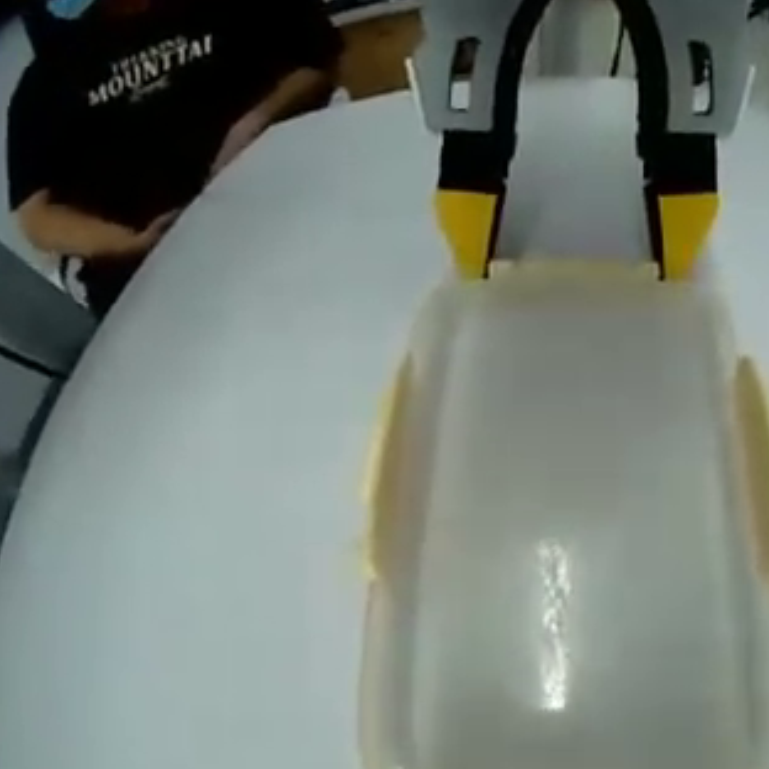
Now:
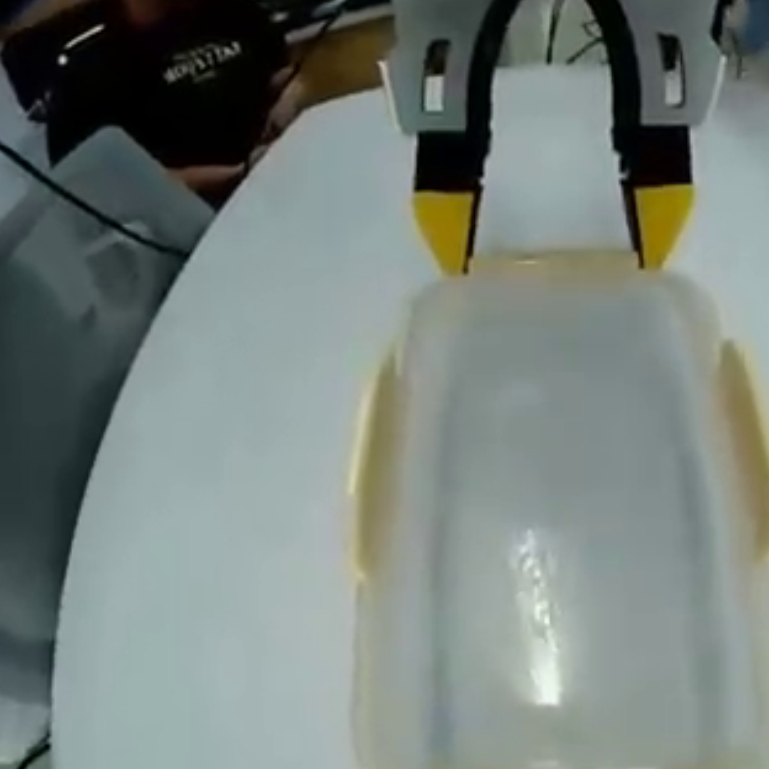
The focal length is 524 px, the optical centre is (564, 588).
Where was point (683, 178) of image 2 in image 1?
moved
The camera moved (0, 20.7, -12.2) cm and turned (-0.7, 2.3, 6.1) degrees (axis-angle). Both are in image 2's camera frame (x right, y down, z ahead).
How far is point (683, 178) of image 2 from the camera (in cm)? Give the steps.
Same point in image 1: it moved, so can't triangulate
Estimated depth ≈ 12.8 cm
